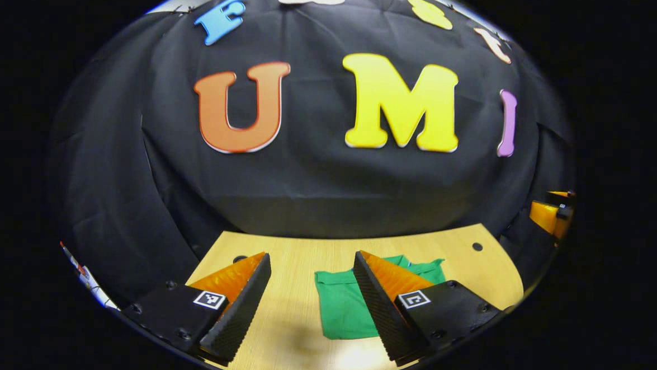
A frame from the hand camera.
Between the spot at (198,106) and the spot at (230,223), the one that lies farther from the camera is the spot at (230,223).
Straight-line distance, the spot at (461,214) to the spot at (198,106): thirty-six inches.
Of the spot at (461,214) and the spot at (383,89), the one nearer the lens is the spot at (383,89).
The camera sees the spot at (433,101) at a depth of fourteen inches.
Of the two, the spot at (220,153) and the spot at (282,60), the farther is the spot at (220,153).
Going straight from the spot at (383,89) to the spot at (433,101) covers five inches.
